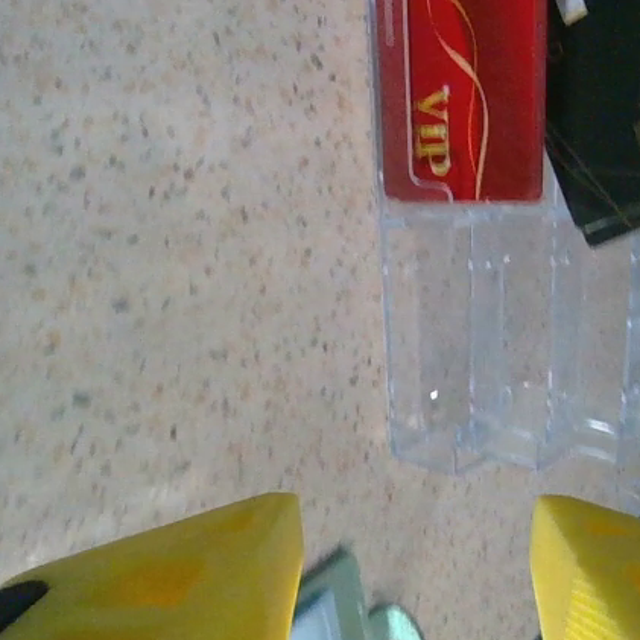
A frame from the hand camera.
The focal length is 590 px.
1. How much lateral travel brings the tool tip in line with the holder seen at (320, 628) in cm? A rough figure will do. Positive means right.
-4
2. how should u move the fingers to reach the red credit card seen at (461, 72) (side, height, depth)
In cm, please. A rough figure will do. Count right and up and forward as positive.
1, 5, 14
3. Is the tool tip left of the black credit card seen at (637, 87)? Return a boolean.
true
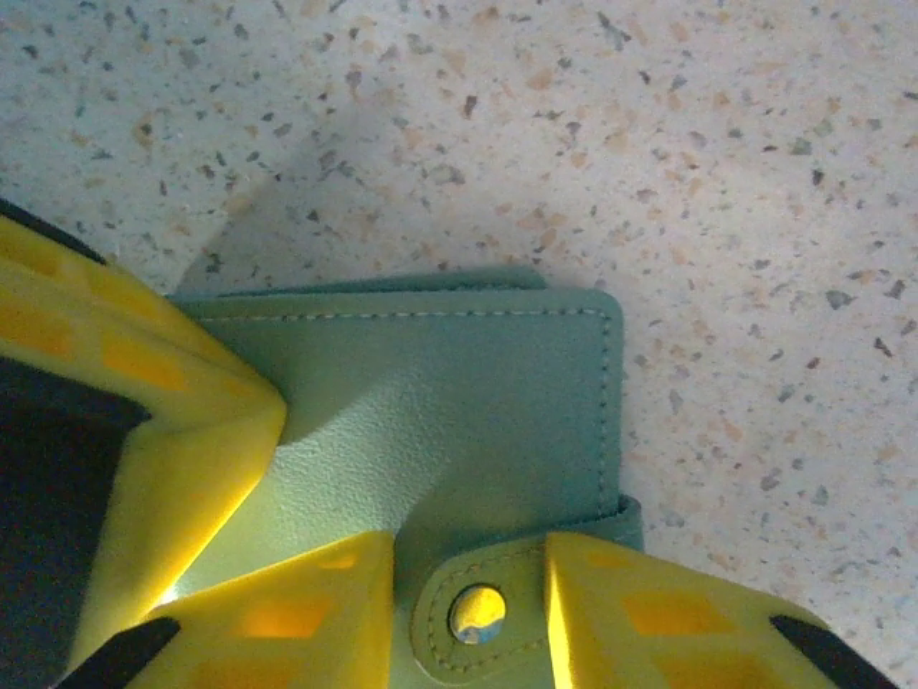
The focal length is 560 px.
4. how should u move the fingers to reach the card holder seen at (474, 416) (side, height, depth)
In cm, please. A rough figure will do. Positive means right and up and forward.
0, 2, 1
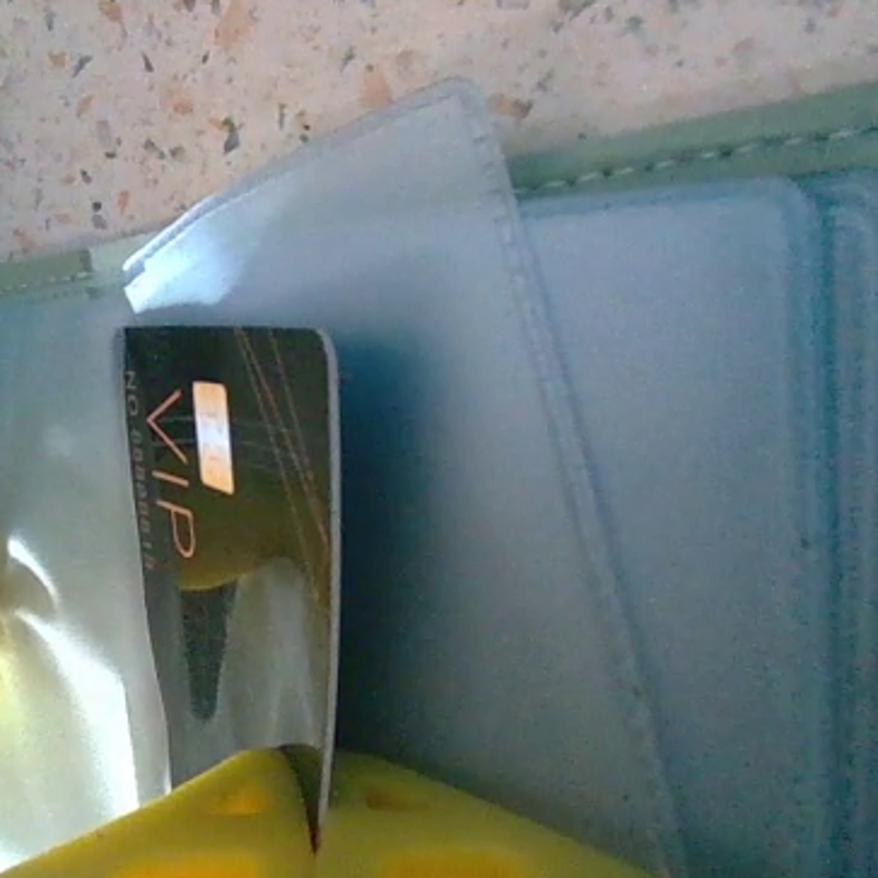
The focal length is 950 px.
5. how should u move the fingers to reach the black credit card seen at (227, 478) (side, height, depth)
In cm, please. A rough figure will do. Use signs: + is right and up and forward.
-1, 3, 1
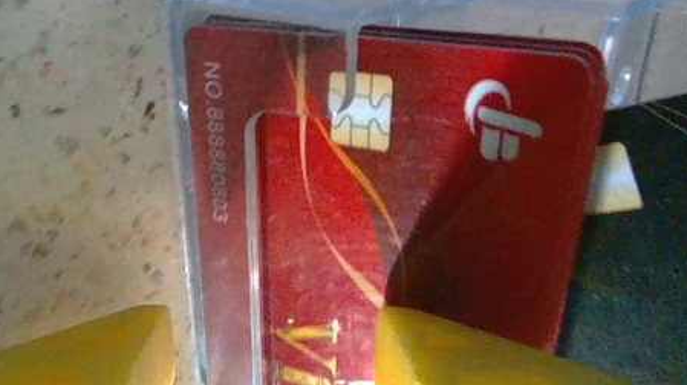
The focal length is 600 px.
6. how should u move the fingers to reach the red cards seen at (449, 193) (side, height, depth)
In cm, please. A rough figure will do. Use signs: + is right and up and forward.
2, 3, 0
